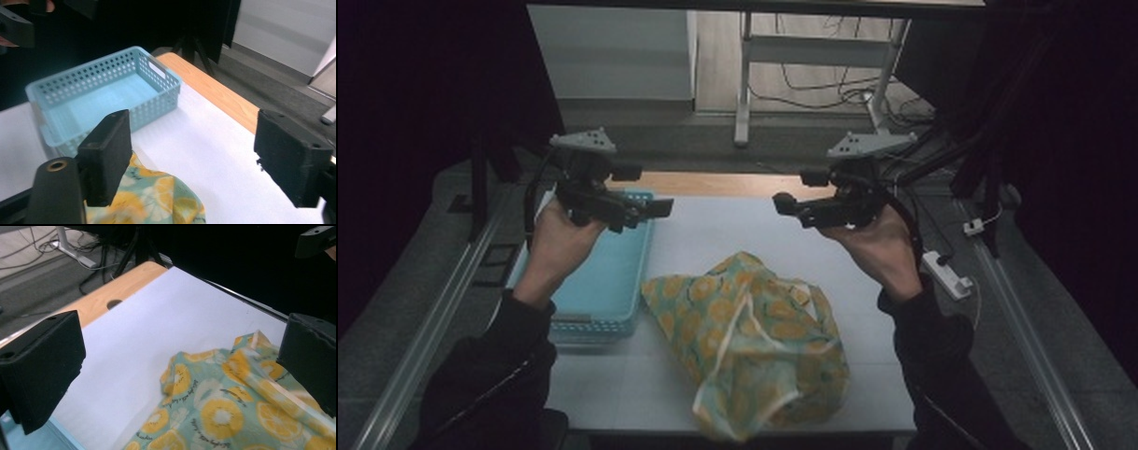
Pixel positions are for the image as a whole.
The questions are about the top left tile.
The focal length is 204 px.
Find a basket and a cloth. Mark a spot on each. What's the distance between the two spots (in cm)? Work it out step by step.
Basket: pixel (155, 100), depth ≈ 43.5 cm
Cloth: pixel (155, 196), depth ≈ 25.2 cm
Offset in the image plane ≈ 13.1 cm
Depth offset = 43.5 − 25.2 = 18.3 cm
Total distance = √(offset in the image plane² + depth offset²) = √(13.1² + 18.3²) = 22.5 cm
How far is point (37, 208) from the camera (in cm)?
4.7
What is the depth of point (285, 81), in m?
1.594
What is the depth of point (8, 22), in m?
0.157
